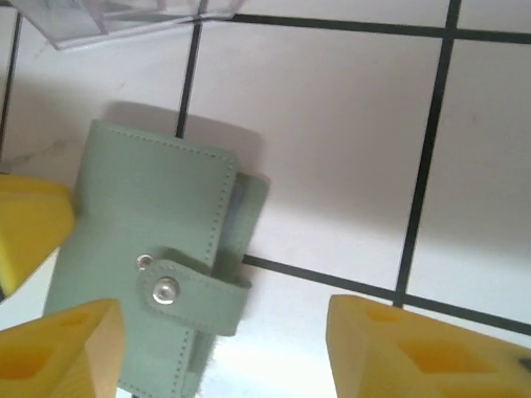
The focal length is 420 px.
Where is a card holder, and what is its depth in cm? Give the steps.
Location: (168, 208)
Opposite edges: (123, 387), (187, 142)
Span in the image = sqrt((187 - 123)**2 + (387 - 142)**2) = 253 px
Physical span ~ 10.9 cm
Depth = focal length * physical span / span in the image = 420 * 10.9 / 253 = 18.1 cm
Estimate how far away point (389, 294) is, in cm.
15.7
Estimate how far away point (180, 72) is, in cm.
18.4
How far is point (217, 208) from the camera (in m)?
0.161
